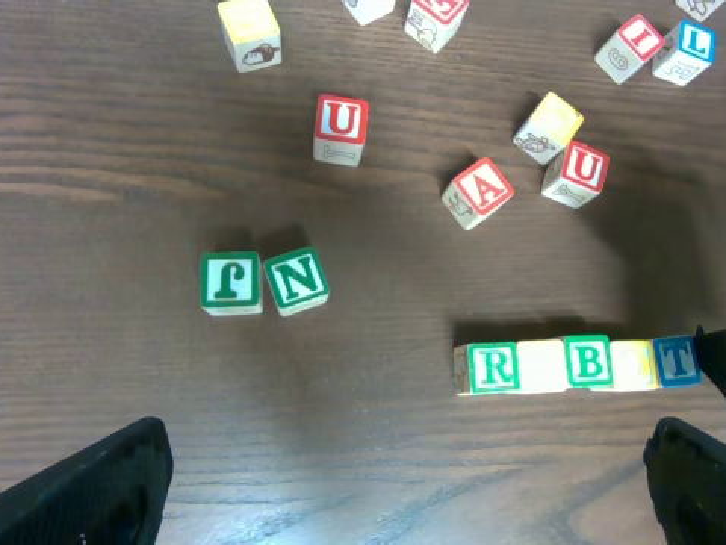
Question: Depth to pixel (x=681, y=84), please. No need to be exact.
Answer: Pixel (x=681, y=84) sits about 37 centimeters away.

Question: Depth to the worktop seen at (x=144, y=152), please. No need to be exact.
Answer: The worktop seen at (x=144, y=152) sits about 31 centimeters away.

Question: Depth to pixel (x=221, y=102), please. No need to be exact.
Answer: Pixel (x=221, y=102) sits about 32 centimeters away.

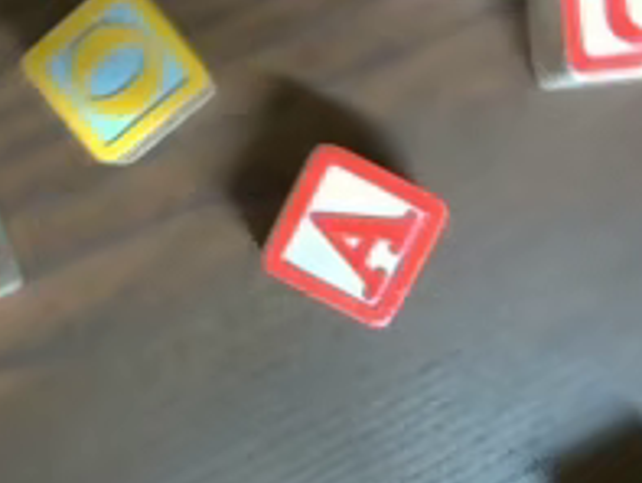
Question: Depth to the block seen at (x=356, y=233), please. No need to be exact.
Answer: The block seen at (x=356, y=233) sits about 22 centimeters away.

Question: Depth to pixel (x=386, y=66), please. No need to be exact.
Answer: Pixel (x=386, y=66) sits about 25 centimeters away.

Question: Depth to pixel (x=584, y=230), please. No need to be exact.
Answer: Pixel (x=584, y=230) sits about 26 centimeters away.

